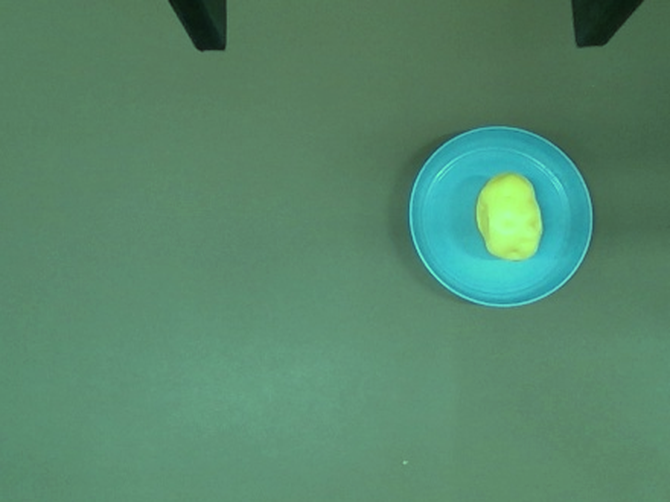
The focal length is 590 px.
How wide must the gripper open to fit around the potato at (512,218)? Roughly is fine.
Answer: approx. 6 cm
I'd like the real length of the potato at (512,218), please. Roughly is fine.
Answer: approx. 9 cm
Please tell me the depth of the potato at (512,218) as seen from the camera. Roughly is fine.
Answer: approx. 60 cm
